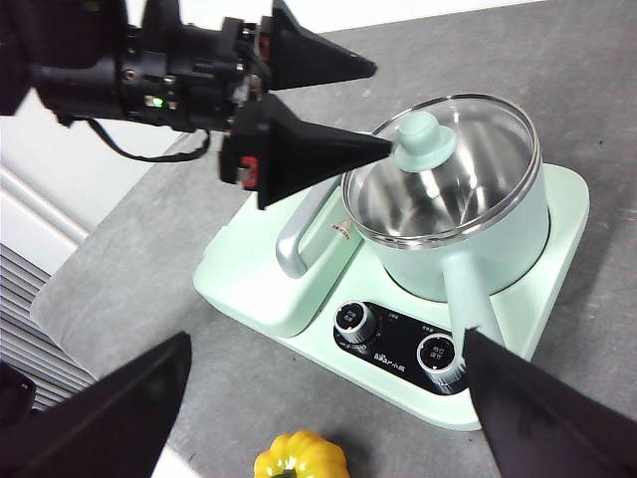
Taking the chrome handle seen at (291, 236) as the reference point, is the lid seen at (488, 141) to the right or to the left in the picture?
Answer:
right
Which vertical direction in the image is the chrome handle from the lid? Answer up or down.
Answer:
down
Would a 15 centimetres advance of the gripper push its fingertips past the spot where they're even with the lid? Answer yes or no.
Answer:
no
